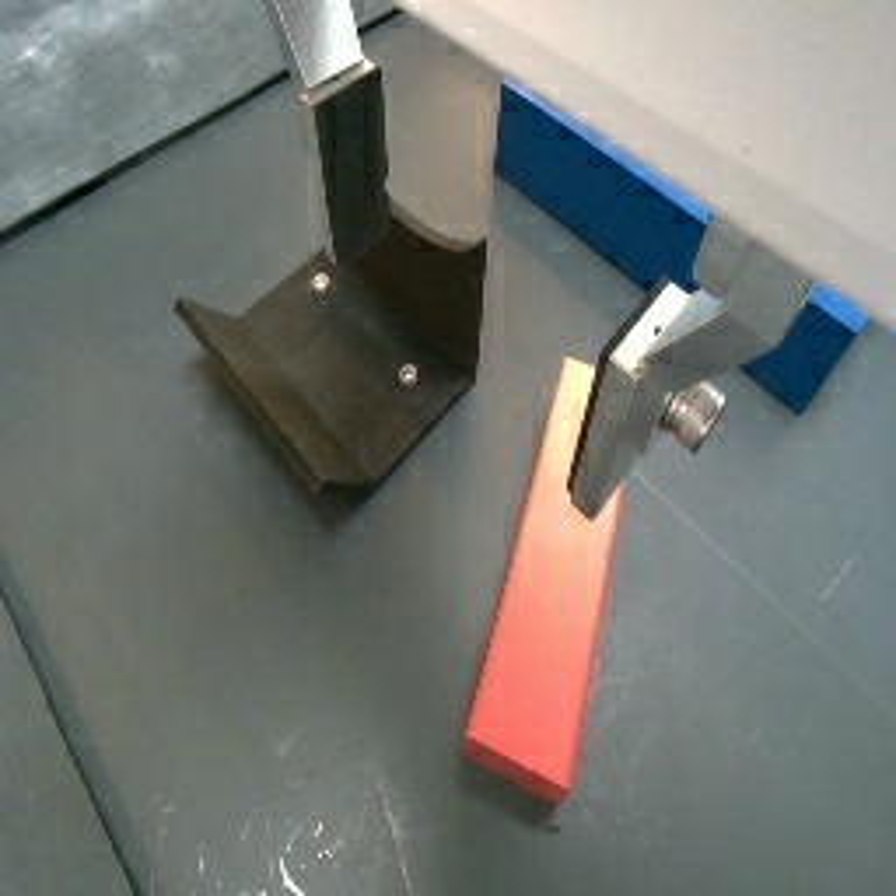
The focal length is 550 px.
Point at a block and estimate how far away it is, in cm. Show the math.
Position in the image: (530, 701)
Edge pixels: (509, 570), (608, 592)
Span in pixels = sqrt((608 - 509)^2 + (592 - 570)^2) = 101 px
Physical span ≈ 4.1 cm
Depth = focal length * physical span / span in pixels = 550 * 4.1 / 101 = 22.3 cm
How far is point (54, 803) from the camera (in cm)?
19.9
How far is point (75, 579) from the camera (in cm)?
25.4
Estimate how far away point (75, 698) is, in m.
0.231
